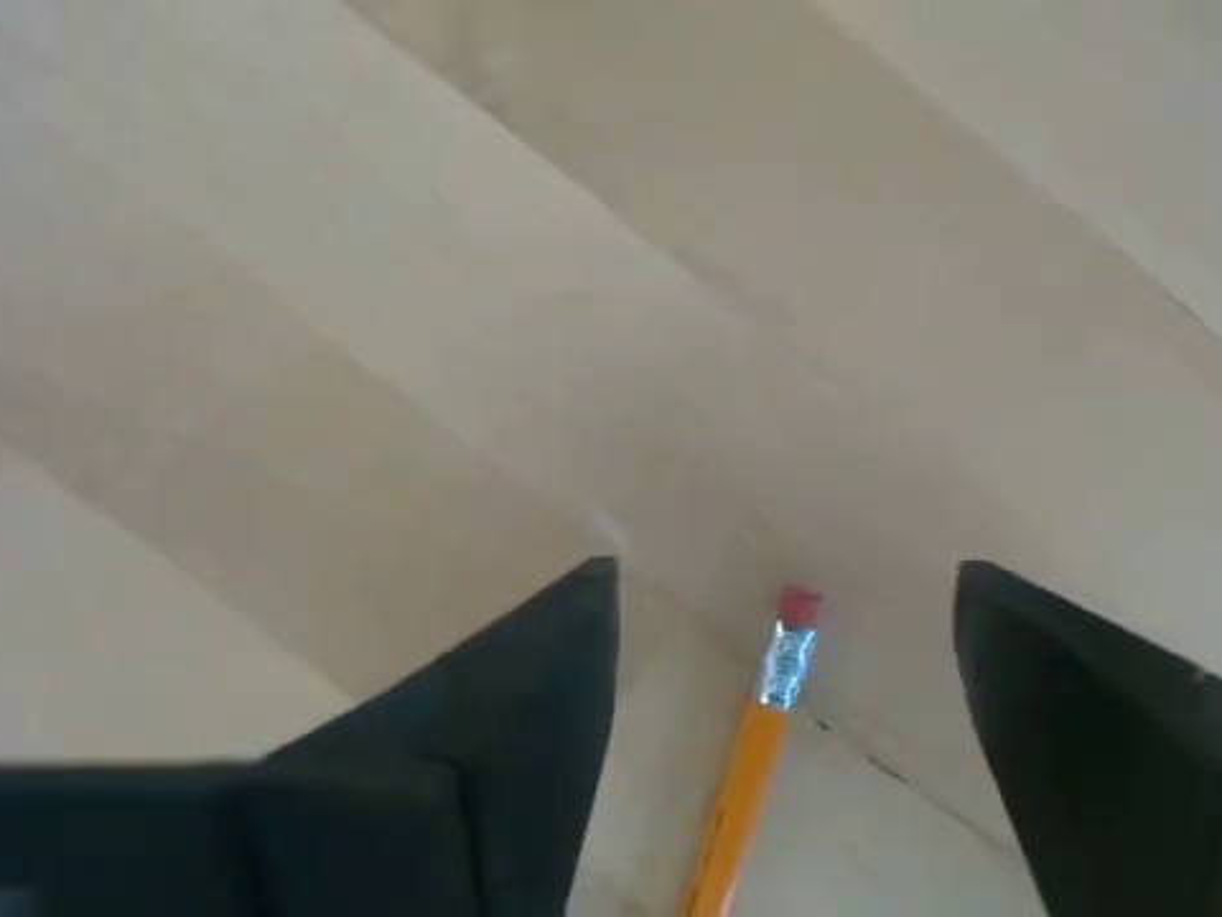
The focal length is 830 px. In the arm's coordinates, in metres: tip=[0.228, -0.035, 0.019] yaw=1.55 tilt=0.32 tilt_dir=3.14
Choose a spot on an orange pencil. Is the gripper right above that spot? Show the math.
Orange pencil: pixel (762, 727)
Where the gripper would land: (778, 566)
Offset right in the image ≈ -0.002 m
Offset up in the image ≈ -0.026 m
Image right, in the arm's axes = (cos(yaw), sin(yaw)) = (cos(1.55), sin(1.55)) = (0.021, 1.000)
Image up, in the arm's axes = (-sin(yaw), cos(yaw)) = (-1.000, 0.021)
Move = offset right × image right + offset up × image up = -0.002 × (0.021, 1.000) + (-0.026) × (-1.000, 0.021) = (0.026, -0.003) m
Goal = tip + move = (0.228, -0.035) + (0.026, -0.003) = (0.254, -0.038) m
Distance to move = √(0.026² + (-0.003)²) = 0.026 m
Lined up (within 0.02 m)? 0.026 ≥ 0.02, so no
